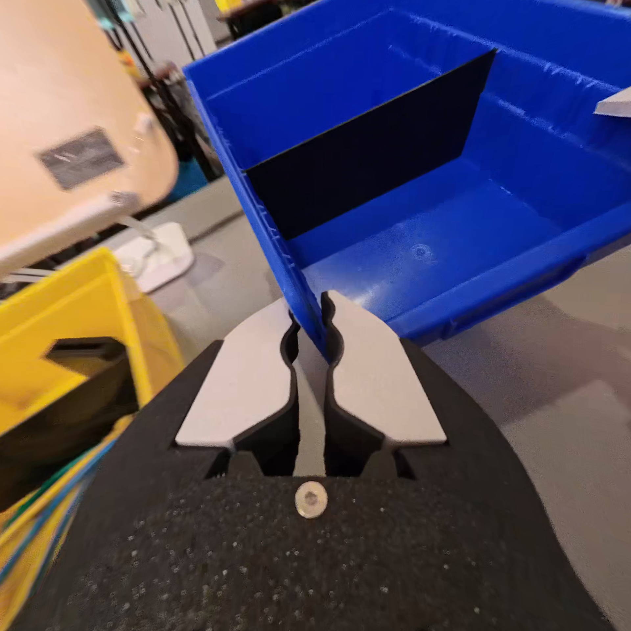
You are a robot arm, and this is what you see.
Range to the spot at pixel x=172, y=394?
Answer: 7 centimeters.
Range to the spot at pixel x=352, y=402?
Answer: 7 centimeters.
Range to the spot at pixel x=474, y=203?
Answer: 22 centimeters.
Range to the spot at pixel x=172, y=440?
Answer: 6 centimeters.
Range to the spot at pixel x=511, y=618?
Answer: 4 centimeters.
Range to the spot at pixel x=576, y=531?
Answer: 15 centimeters.
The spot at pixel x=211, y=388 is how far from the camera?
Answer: 8 centimeters.
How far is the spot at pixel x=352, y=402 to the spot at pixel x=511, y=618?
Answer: 4 centimeters.
